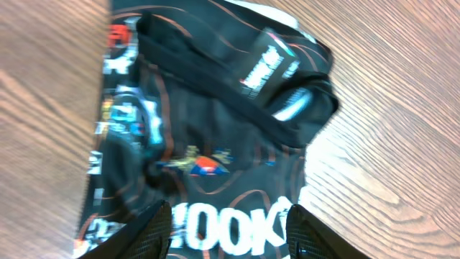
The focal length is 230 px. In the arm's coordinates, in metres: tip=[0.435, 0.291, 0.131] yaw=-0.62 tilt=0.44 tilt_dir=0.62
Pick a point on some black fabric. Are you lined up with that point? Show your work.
Black fabric: pixel (198, 150)
Spot straight below the gripper: (215, 176)
Error right in the picture ≈ -0.011 m
Error up in the picture ≈ 0.017 m
Picture right, in the arm's axes = (cos(yaw), sin(yaw)) = (cos(-0.62), sin(-0.62)) = (0.814, -0.581)
Picture up, in the arm's axes = (-sin(yaw), cos(yaw)) = (0.581, 0.814)
Move = error right * picture right + error up * picture up = -0.011 * (0.814, -0.581) + 0.017 * (0.581, 0.814) = (0.001, 0.020) m
New position = tip + move = (0.435, 0.291) + (0.001, 0.020) = (0.436, 0.311) m
Distance to move = sqrt(0.001^2 + 0.020^2) = 0.02002 m
Lined up (within 0.02 m)? 0.02002 >= 0.02, so no
